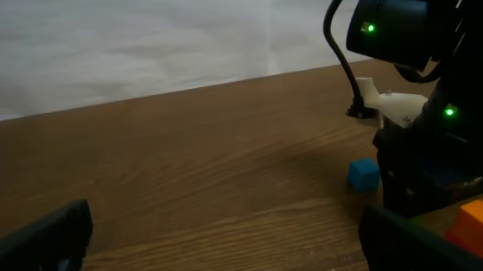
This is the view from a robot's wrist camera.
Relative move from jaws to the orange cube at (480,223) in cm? 19.9 centimeters right, then 10.0 centimeters down, then 10.1 centimeters forward
